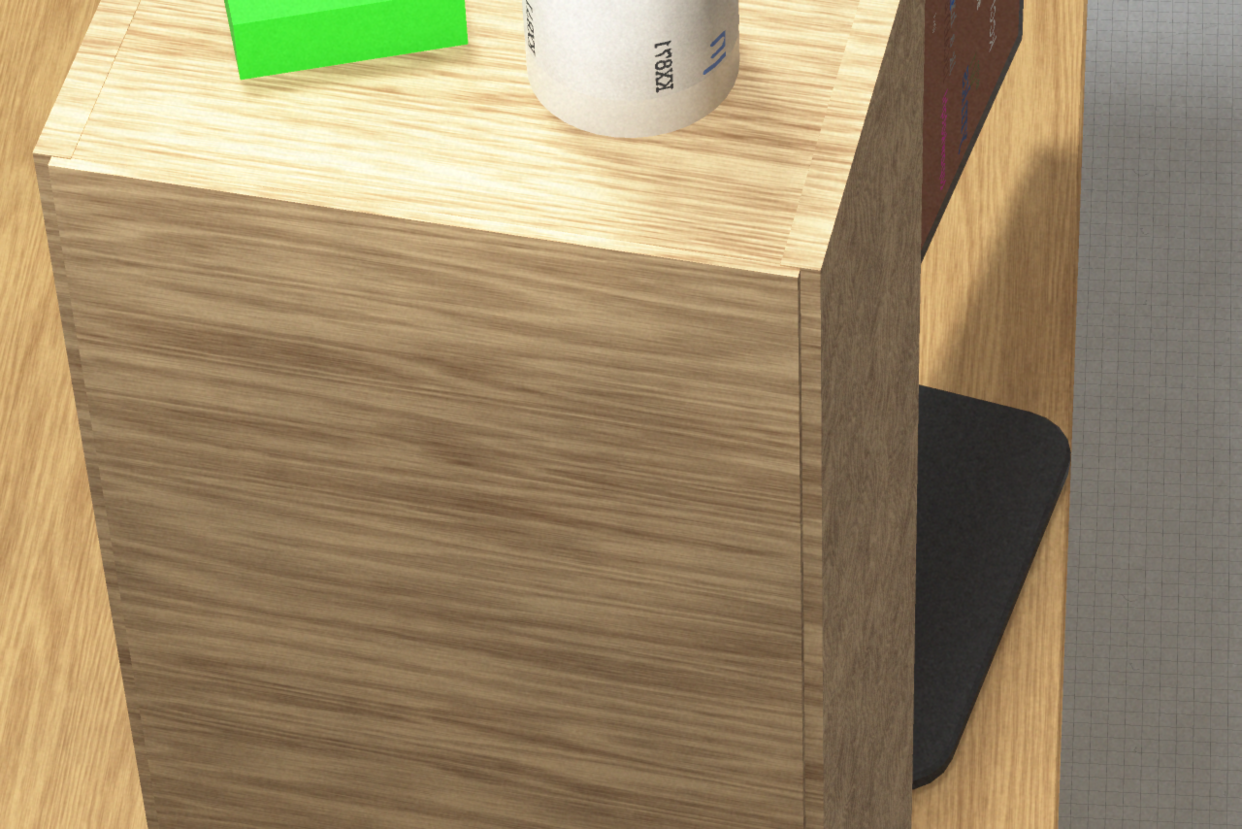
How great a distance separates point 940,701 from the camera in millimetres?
2110

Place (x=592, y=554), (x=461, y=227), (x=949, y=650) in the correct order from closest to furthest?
(x=461, y=227) < (x=592, y=554) < (x=949, y=650)

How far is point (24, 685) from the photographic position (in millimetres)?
2146

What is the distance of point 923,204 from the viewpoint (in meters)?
2.166

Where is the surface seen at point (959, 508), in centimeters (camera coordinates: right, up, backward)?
(14.8, -4.1, -218.3)

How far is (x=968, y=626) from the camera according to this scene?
7.013 ft

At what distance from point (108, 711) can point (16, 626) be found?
6.5 cm

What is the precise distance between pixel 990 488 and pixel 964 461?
0.064 ft

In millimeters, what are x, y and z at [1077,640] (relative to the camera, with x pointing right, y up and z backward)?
(287, -142, -3127)

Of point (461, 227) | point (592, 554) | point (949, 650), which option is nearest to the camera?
point (461, 227)

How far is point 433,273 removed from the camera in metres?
1.430

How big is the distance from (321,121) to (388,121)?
1.9 cm

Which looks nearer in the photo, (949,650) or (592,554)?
(592,554)

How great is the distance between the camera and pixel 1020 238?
230.6 cm

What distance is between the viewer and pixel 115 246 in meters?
1.454

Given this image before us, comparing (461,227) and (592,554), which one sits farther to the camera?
(592,554)

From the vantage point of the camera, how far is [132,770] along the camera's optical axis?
2113 mm

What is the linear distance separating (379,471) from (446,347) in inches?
2.57

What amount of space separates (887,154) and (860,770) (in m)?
0.255

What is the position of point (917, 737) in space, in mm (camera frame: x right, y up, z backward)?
(125, -136, -2098)

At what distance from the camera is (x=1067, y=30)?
7.867ft

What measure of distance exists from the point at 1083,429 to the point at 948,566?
1.098 meters
